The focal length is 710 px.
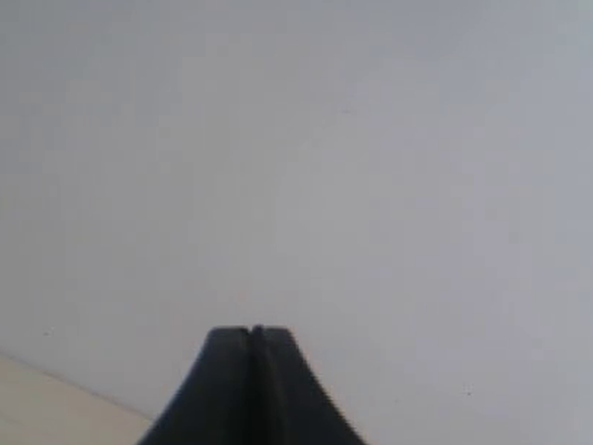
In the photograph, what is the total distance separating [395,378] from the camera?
734 millimetres

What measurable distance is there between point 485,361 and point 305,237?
0.224m

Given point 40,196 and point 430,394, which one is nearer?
point 40,196

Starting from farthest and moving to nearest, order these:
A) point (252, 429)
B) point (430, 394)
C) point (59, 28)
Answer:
1. point (430, 394)
2. point (59, 28)
3. point (252, 429)

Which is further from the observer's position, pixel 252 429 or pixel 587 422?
pixel 587 422

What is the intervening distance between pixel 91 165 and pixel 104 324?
0.156 meters

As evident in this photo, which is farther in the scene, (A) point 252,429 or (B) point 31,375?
(B) point 31,375

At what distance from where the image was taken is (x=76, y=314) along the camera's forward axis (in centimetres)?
67.7

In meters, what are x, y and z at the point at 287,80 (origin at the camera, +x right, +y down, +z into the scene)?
(-0.008, -0.127, 0.638)

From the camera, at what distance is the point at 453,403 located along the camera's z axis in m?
0.748

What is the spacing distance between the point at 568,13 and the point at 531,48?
0.042 meters

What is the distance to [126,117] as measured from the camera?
63.0cm

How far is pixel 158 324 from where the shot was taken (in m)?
0.691

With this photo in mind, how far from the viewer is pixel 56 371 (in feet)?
2.261

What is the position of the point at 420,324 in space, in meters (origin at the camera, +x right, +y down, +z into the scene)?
(0.121, 0.100, 0.721)

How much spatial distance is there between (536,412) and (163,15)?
53.6 centimetres

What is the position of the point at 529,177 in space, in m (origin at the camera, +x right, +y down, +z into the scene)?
(0.217, -0.043, 0.689)

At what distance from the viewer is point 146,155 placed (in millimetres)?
642

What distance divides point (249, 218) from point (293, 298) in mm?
92

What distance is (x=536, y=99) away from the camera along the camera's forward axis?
66.6 centimetres

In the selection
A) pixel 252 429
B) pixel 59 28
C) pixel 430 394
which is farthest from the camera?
pixel 430 394

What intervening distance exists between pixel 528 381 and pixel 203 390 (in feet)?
2.337

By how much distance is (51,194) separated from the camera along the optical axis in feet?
2.101
